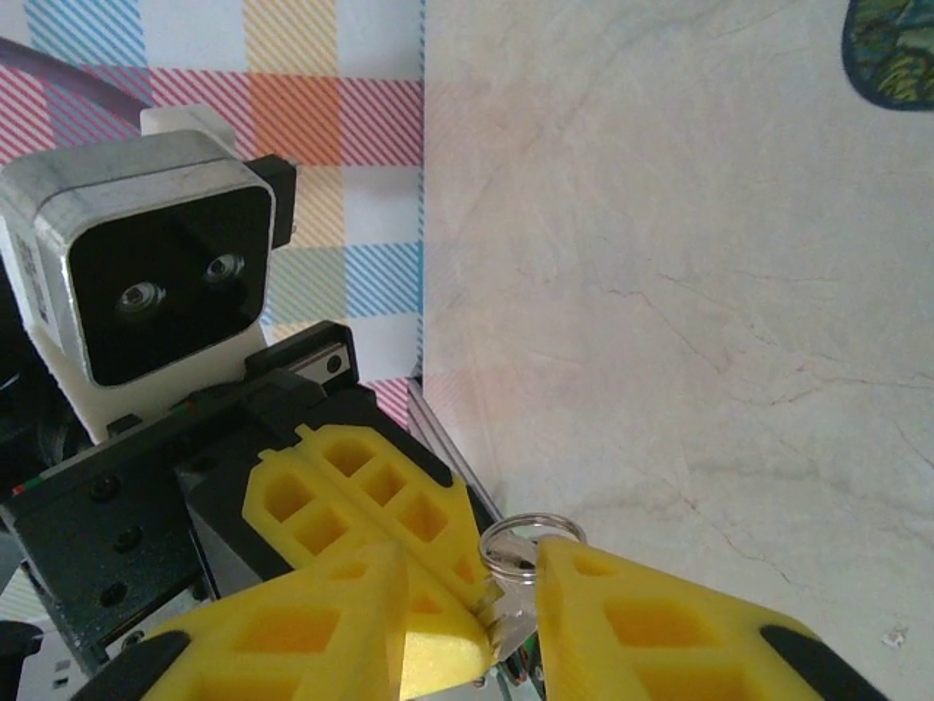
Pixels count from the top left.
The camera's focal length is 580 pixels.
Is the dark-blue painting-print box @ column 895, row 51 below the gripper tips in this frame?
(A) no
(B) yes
A
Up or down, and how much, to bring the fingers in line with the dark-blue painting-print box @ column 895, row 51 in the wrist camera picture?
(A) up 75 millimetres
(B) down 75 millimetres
A
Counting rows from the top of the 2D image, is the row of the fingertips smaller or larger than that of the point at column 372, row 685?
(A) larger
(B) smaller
B
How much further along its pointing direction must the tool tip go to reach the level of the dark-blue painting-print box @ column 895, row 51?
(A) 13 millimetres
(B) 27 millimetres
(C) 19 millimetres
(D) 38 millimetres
D
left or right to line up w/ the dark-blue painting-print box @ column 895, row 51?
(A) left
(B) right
B
